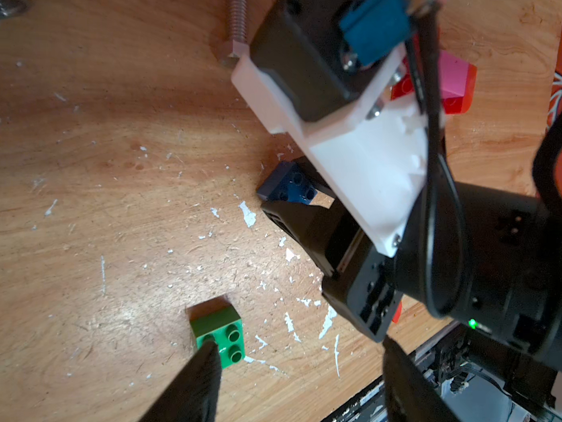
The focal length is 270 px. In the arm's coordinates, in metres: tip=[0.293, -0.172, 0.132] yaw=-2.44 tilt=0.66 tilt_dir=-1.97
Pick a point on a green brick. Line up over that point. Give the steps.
Green brick: pixel (218, 325)
Where the gripper would land: (202, 252)
Error right in the image ≈ 0.004 m
Error up in the image ≈ -0.045 m
Image right, in the arm's axes = (cos(yaw), sin(yaw)) = (cos(-2.44), sin(-2.44)) = (-0.764, -0.645)
Image up, in the arm's axes = (-sin(yaw), cos(yaw)) = (0.645, -0.764)
Move = error right · image right + error up · image up = 0.004 · (-0.764, -0.645) + (-0.045) · (0.645, -0.764) = (-0.032, 0.032) m
New position = tip + move = (0.293, -0.172) + (-0.032, 0.032) = (0.261, -0.140) m
Distance to move = √((-0.032)² + 0.032²) = 0.045 m
Lined up before moving (within 0.02 m)? 0.045 ≥ 0.02, so no
